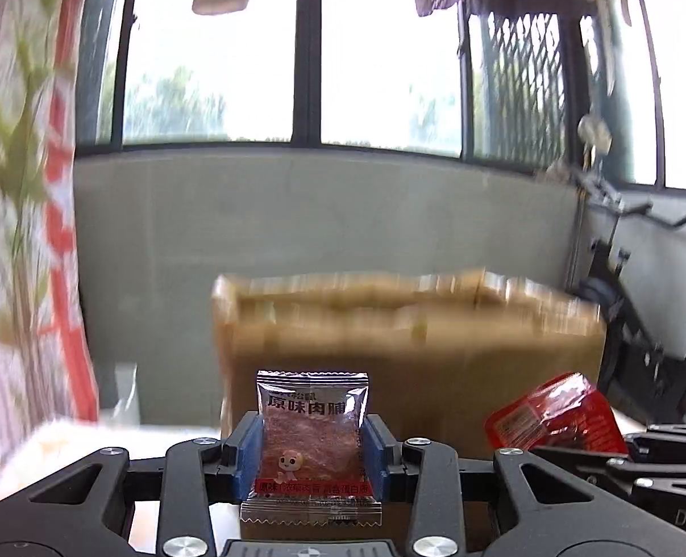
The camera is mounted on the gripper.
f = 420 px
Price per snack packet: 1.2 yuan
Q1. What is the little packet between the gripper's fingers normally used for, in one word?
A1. Eating

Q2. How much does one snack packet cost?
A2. 1.2 yuan

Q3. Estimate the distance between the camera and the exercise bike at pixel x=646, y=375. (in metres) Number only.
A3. 1.23

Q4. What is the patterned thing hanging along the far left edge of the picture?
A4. A floral curtain

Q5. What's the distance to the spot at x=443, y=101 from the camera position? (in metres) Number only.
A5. 1.78

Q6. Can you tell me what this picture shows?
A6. A robot gripper holds a small snack packet in front of an open brown cardboard box, with a grey wall and bright windows behind.

